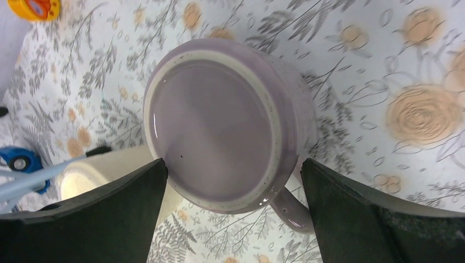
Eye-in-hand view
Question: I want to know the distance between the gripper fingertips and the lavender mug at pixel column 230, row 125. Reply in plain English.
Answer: Distance from the claw tips to the lavender mug at pixel column 230, row 125 is estimated at 37 millimeters.

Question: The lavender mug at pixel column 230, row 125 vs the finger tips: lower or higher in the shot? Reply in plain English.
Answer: In the shot, the lavender mug at pixel column 230, row 125 appears higher than the finger tips.

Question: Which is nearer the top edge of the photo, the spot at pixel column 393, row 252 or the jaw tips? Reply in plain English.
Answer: The jaw tips are nearer the top of the photo than the spot at pixel column 393, row 252.

